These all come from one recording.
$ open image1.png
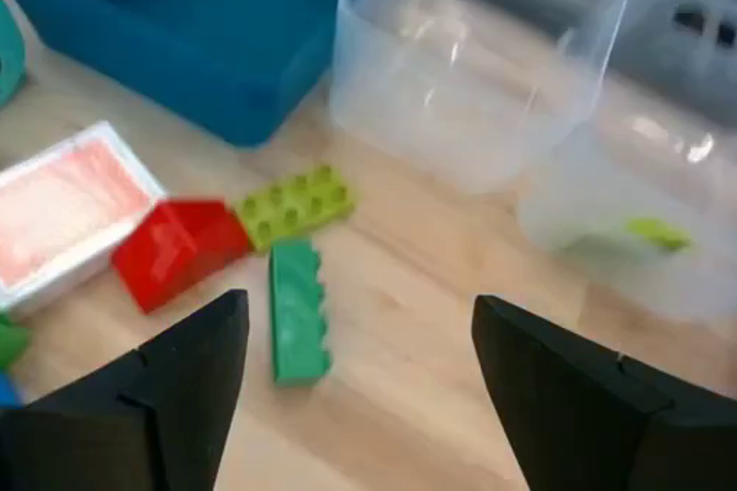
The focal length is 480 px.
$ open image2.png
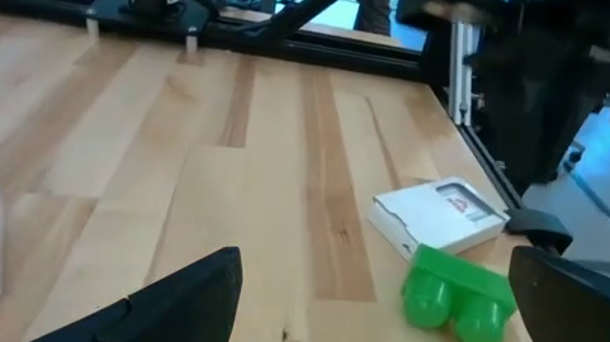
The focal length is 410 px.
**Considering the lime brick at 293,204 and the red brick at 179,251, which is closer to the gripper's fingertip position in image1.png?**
the red brick

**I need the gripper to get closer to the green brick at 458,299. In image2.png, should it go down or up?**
down

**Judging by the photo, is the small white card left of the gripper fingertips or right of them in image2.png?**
right

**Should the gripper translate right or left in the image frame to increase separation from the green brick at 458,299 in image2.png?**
left

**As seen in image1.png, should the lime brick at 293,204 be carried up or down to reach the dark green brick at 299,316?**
down

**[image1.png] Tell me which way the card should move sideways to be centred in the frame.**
right

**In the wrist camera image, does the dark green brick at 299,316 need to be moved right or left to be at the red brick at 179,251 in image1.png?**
left

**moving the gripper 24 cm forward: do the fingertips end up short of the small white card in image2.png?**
no

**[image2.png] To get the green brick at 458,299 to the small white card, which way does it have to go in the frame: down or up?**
up

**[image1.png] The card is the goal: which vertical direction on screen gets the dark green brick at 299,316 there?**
up

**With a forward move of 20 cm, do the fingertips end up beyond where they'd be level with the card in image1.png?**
yes

